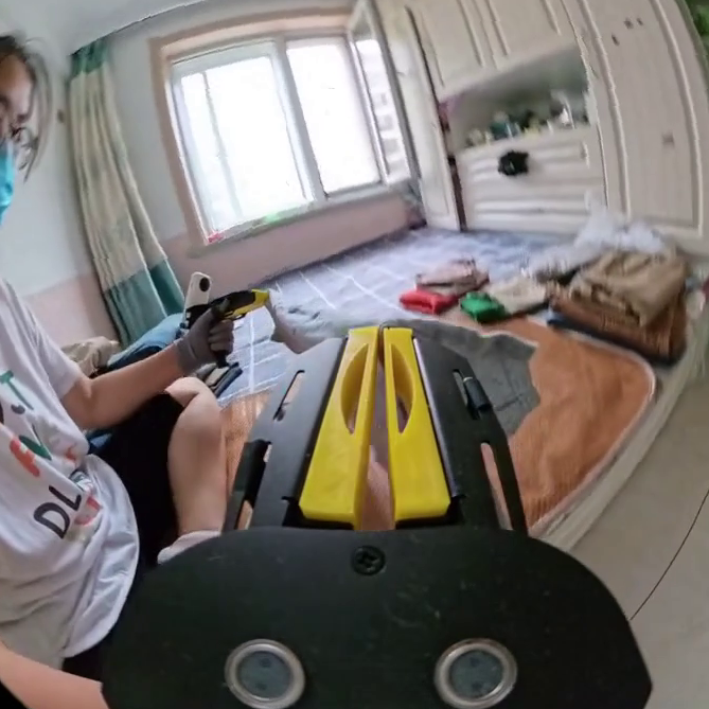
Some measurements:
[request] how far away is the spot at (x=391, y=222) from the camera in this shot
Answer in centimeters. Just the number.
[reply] 266.4
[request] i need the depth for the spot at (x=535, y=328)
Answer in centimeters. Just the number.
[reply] 84.6
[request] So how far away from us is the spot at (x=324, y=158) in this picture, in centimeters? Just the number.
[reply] 246.7
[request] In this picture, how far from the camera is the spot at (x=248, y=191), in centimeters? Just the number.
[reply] 242.1
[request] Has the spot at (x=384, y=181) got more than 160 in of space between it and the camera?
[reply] no
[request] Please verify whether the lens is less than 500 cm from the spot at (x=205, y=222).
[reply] yes
